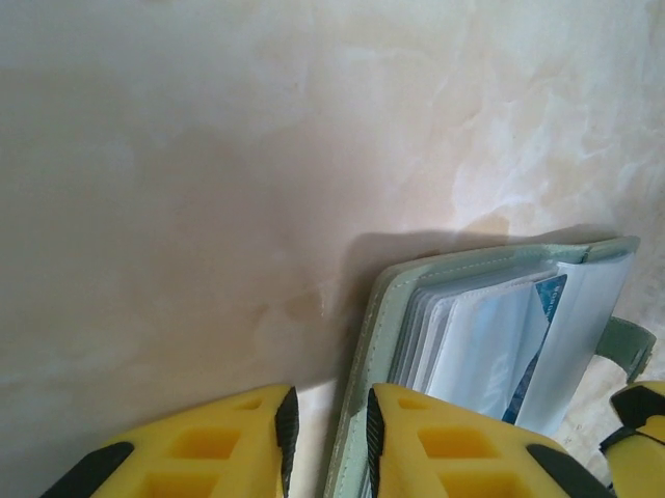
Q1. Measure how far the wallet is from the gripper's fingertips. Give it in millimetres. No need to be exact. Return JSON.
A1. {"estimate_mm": 55}

